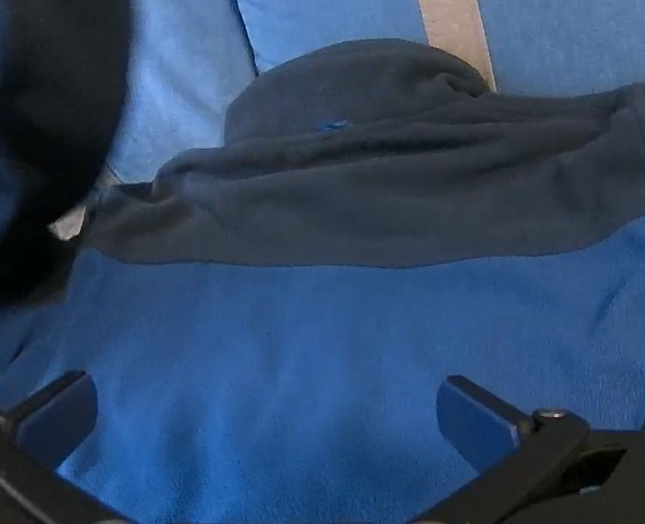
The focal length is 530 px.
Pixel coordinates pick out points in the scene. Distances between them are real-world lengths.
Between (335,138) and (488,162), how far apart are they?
10.6 centimetres

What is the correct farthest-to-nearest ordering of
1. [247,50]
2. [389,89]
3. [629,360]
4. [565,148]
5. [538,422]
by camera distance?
[247,50]
[389,89]
[565,148]
[629,360]
[538,422]

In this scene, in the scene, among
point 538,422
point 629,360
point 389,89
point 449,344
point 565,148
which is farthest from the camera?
point 389,89

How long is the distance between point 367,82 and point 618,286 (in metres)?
0.214

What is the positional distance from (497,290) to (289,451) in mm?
129

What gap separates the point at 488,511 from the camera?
63 mm

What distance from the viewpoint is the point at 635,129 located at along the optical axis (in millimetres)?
268

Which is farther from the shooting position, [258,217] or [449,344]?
[258,217]

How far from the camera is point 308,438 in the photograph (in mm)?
240

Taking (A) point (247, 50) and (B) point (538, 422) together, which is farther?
(A) point (247, 50)

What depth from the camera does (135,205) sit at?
1.287ft

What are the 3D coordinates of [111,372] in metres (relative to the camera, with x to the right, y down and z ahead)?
(-0.126, 0.067, 0.301)

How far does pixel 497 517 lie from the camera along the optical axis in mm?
62

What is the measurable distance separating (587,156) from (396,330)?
151 millimetres

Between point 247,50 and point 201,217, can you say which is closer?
point 201,217

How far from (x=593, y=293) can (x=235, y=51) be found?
0.344 metres

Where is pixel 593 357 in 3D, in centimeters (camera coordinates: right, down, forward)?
(12.1, 4.2, 21.5)

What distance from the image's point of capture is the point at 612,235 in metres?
0.254

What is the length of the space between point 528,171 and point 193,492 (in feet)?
0.830

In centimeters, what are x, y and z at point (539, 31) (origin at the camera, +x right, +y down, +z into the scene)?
(15.4, -15.7, 32.9)

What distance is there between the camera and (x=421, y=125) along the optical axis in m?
0.335

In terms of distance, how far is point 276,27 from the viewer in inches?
15.93

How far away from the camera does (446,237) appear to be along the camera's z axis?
298 millimetres
